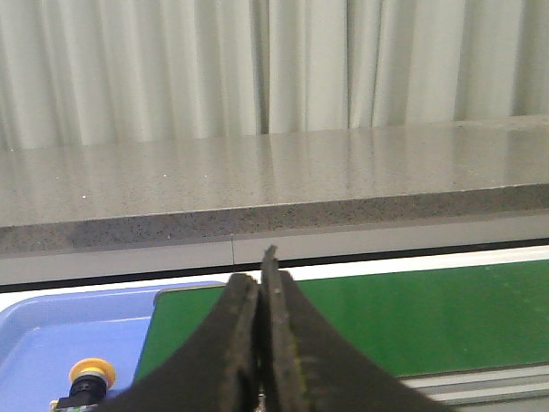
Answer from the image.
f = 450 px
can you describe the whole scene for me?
a flat green surface like a conveyor belt runs across the front, with a blue area and a small orange and black part to its left. behind it is a speckled stone-like counter, with pale vertical folds like a curtain at the back. a dark, blurry gripper pokes up from the bottom.
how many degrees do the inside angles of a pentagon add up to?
they add up to 540 degrees.
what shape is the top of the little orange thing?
its top is round.
How far do I need to slide sideways to line up with the blue tray at (24, 354) in cm? Just the number. Positive means right.
-23.9
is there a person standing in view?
no, there's nobody in view.
